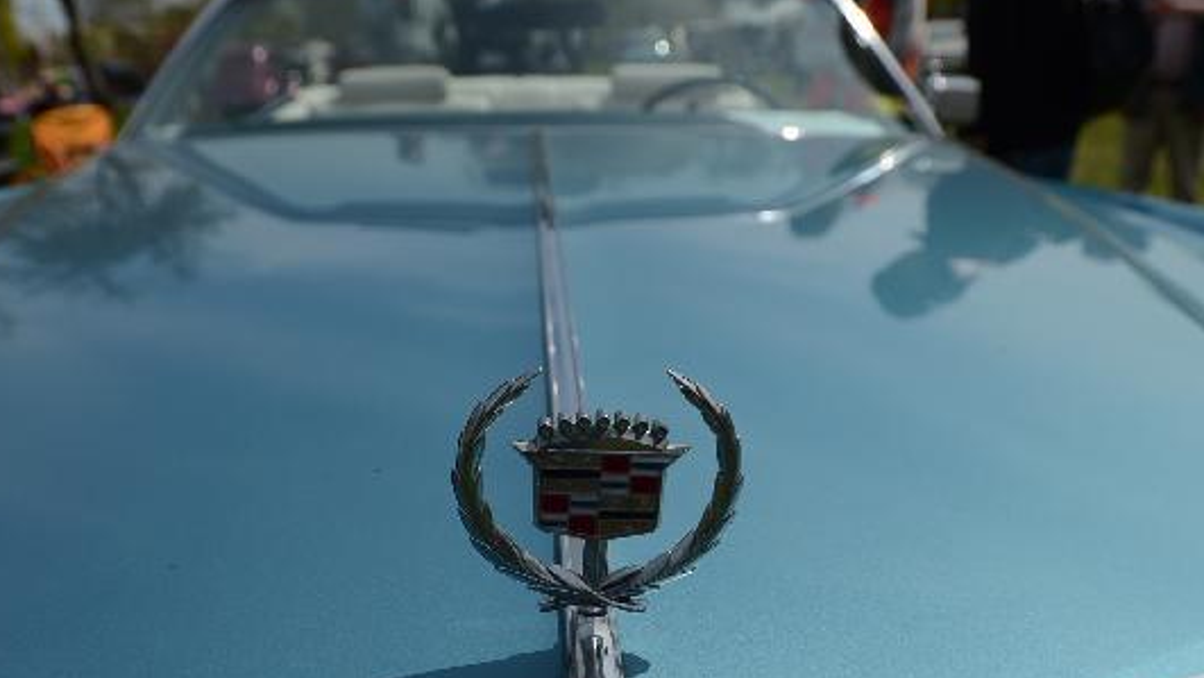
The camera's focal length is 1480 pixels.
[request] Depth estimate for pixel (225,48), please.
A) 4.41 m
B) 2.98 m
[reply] B) 2.98 m
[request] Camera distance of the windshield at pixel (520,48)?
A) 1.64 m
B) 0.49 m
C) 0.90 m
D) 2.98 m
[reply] D) 2.98 m
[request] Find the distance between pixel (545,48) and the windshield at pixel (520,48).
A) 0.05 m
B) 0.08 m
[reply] A) 0.05 m
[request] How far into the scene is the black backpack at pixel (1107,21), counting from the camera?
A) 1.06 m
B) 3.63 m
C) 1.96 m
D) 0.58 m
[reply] B) 3.63 m
